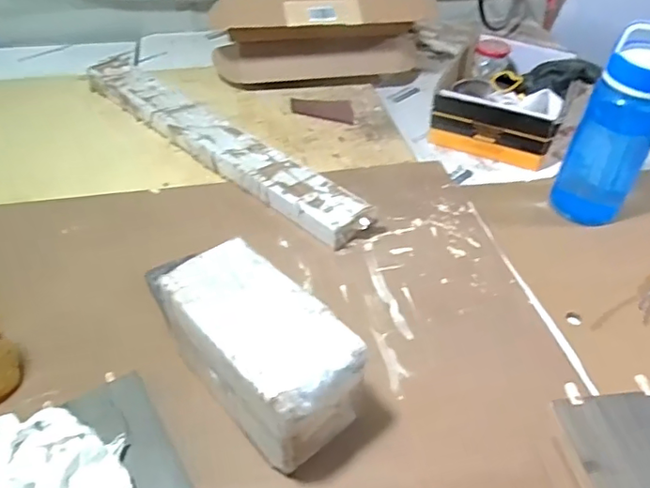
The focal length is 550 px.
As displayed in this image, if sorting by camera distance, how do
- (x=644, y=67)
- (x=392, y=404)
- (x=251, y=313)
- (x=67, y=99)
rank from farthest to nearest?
(x=67, y=99)
(x=644, y=67)
(x=392, y=404)
(x=251, y=313)

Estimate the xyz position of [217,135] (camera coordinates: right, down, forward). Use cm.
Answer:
(-17.6, -17.8, 89.5)

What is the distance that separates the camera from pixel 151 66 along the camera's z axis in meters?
1.20

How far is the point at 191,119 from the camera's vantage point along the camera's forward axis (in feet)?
3.06

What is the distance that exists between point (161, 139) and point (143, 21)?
0.55 meters

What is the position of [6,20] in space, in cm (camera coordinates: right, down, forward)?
(-70.3, -49.4, 120.3)

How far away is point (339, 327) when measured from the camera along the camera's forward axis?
498 millimetres

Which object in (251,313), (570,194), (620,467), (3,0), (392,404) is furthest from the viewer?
(3,0)

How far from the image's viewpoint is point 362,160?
0.94m

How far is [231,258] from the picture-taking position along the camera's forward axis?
1.844ft

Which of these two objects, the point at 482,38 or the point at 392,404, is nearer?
the point at 392,404

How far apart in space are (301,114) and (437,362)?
1.920 ft

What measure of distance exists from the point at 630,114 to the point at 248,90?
68.3cm

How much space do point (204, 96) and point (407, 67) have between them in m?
0.43

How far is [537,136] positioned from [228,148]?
515 mm

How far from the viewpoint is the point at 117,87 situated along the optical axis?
1.02 metres

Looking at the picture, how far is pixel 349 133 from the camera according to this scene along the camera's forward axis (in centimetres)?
99.3

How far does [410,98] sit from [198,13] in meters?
0.59

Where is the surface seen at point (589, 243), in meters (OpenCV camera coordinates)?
(0.421, -0.001, 0.869)

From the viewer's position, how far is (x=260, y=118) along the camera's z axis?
101.6cm

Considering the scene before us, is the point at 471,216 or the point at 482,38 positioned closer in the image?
the point at 471,216

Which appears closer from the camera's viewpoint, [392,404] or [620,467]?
[620,467]

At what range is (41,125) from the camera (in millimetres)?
1020
